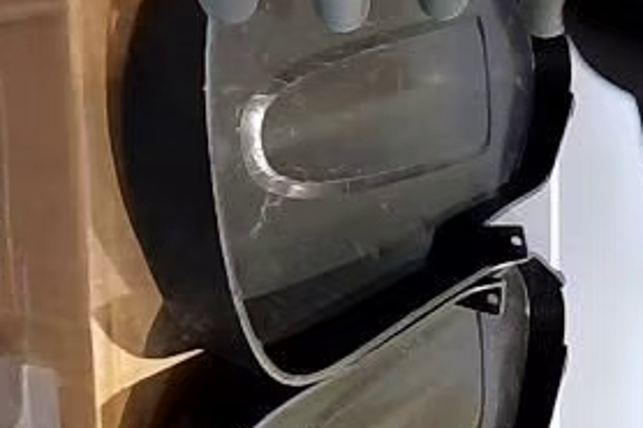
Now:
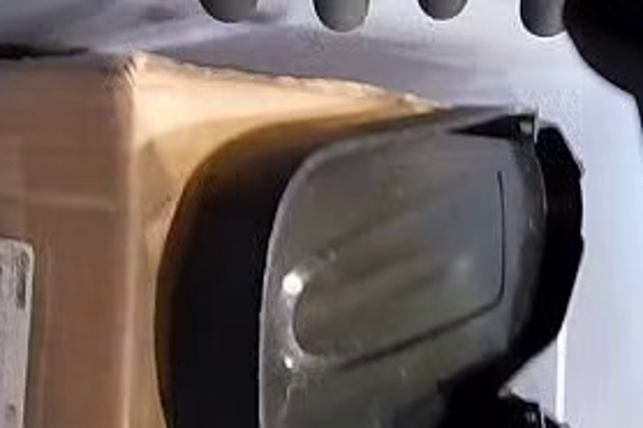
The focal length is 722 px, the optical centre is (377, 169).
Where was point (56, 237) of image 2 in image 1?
[4, 52]
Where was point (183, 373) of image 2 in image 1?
[141, 170]
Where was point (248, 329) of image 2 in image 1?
[196, 110]
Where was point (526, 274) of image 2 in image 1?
[511, 119]
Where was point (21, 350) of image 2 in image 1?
out of view
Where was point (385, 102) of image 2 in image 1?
out of view
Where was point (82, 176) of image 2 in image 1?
out of view
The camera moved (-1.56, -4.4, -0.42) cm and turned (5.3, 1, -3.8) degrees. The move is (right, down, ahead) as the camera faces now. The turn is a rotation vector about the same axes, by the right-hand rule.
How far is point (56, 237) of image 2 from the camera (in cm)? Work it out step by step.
Match in image 1: (4, 52)
Lens distortion: small
With the camera's turn undone = (4, 52) rotated by (-5.3, -1, 3.8) degrees = (-1, 94)
Parallax in y = 94 − 237 = -143 px
Pixels from centre = 94 − 169 = -75 px
Depth = (focal length × move down − pixels from centre × move ahead) / parallax = (722 × (-4.4) − (-75) × (-0.42)) / (-143) = (-3176.8 − 31.5) / (-143) = -3208.3 / (-143) = 22.4 cm
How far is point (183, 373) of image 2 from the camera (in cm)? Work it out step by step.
Match in image 1: (141, 170)
Lens distortion: small
With the camera's turn undone = (141, 170) rotated by (-5.3, -1, 3.8) degrees = (124, 221)
Parallax in y = 221 − 373 = -152 px
Pixels from centre = 221 − 169 = 52 px
Depth = (focal length × move down − pixels from centre × move ahead) / parallax = (722 × (-4.4) − 52 × (-0.42)) / (-152) = (-3176.8 − (-21.84)) / (-152) = -3154.96 / (-152) = 20.8 cm
